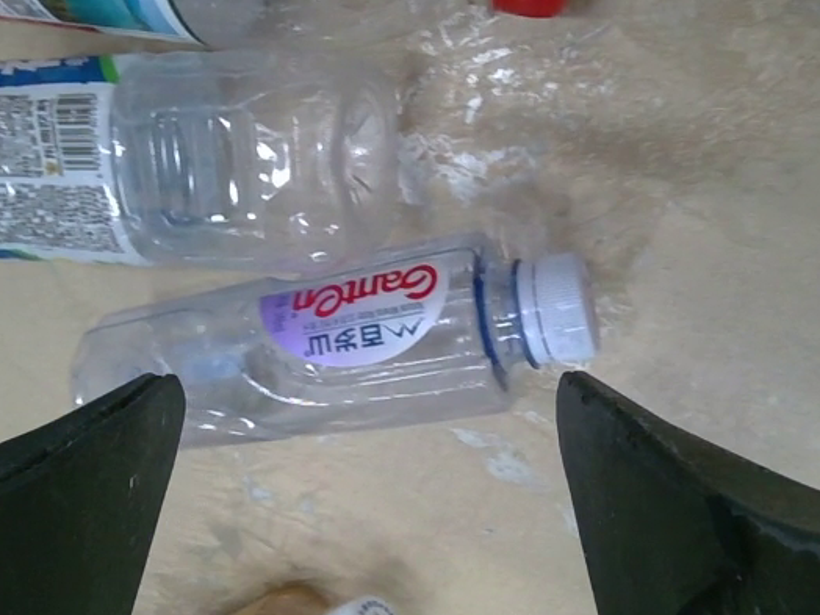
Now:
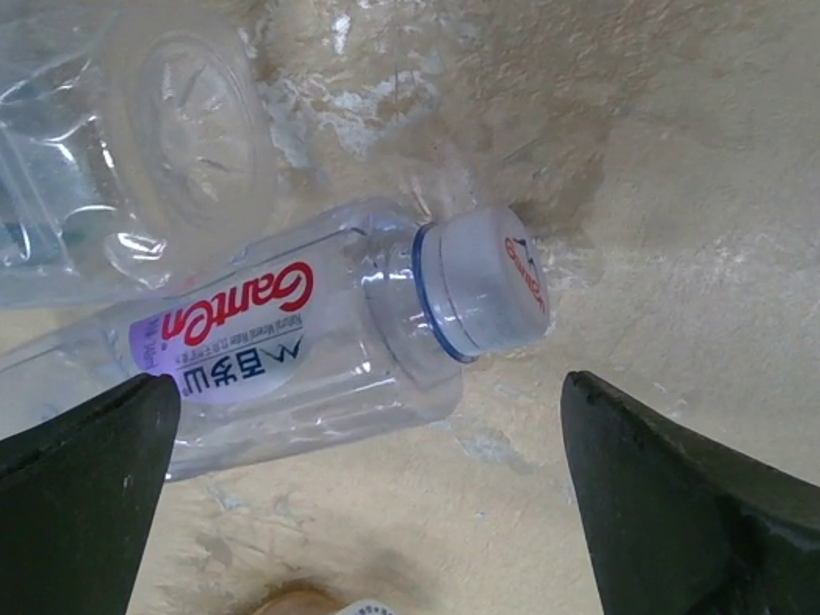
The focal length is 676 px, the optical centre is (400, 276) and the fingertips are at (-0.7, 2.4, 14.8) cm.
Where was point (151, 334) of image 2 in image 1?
[281, 305]
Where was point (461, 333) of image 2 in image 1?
[541, 342]
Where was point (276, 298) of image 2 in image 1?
[403, 288]
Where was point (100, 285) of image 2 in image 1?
[274, 251]
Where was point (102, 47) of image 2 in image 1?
[334, 79]
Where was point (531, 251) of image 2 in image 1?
[595, 291]
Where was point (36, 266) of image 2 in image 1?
[230, 227]
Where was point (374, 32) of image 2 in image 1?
[498, 112]
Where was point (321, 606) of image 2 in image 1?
[320, 605]
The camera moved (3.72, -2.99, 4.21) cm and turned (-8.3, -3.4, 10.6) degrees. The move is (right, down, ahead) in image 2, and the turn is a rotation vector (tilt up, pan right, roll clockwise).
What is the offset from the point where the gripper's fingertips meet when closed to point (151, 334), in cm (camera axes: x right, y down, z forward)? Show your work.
In image 1: (281, 305)
Lens distortion: small
Corrected for the turn = (281, 305) rotated by (8.3, 3.4, -10.6) degrees = (320, 225)
Shift in x = 320 - 151 = 169 px
Pixels from centre = 320 - 400 = -80 px
Depth = (focal length × move right - pixels from centre × move ahead) / shift = (676 × 3.72 - (-80) × 4.21) / 169 = (2514.72 - (-336.8)) / 169 = 2851.52 / 169 = 16.9 cm
Right of the camera = (x - centre x) × depth / focal length = (151 - 400) × 16.9 / 676 = -6.2 cm
Down from the camera = (y - centre y) × depth / focal length = (334 - 276) × 16.9 / 676 = 1.4 cm
Offset = (right, down, depth) - fingertips = (-6.2, 1.4, 16.9) - (-0.7, 2.4, 14.8) = (-5.5, -1.0, 2.1) cm
If I closed now, would that point be between the fingertips? no
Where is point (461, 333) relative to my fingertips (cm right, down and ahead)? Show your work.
In image 1: (541, 342)
Lens distortion: small
Corrected for the turn = (541, 342) rotated by (8.3, 3.4, -10.6) degrees = (584, 213)
Shift in x = 584 - 461 = 123 px
Pixels from centre = 584 - 400 = 184 px
Depth = (focal length × move right - pixels from centre × move ahead) / shift = (676 × 3.72 - 184 × 4.21) / 123 = (2514.72 - 774.64) / 123 = 1740.08 / 123 = 14.1 cm
Right of the camera = (x - centre x) × depth / focal length = (461 - 400) × 14.1 / 676 = 1.3 cm
Down from the camera = (y - centre y) × depth / focal length = (333 - 276) × 14.1 / 676 = 1.2 cm
Offset = (right, down, depth) - fingertips = (1.3, 1.2, 14.1) - (-0.7, 2.4, 14.8) = (2.0, -1.2, -0.7) cm
If I closed now, would that point be between the fingertips? maybe
